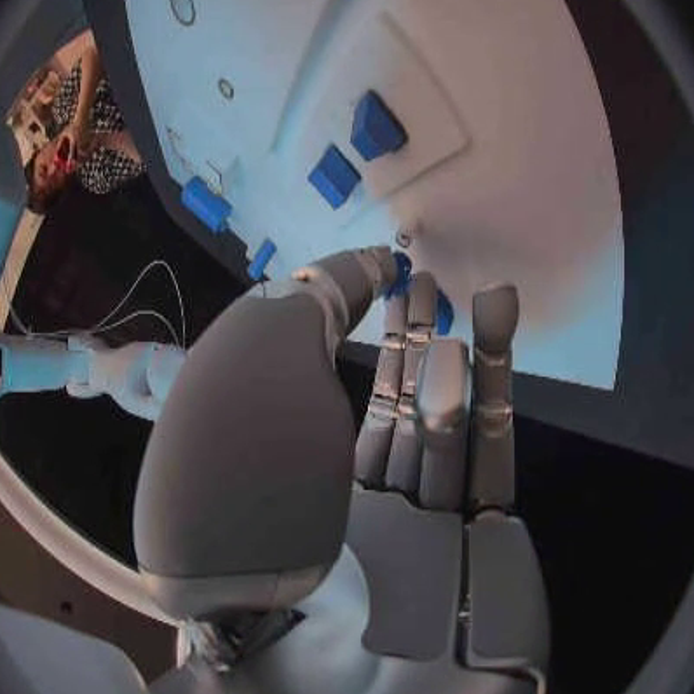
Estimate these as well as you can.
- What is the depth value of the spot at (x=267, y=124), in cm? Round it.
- 11 cm
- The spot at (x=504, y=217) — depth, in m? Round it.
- 0.09 m
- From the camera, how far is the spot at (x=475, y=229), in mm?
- 108 mm
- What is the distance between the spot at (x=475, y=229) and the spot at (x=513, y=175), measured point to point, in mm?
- 34 mm
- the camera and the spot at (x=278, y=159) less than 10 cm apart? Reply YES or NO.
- NO
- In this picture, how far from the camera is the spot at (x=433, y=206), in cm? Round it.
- 11 cm
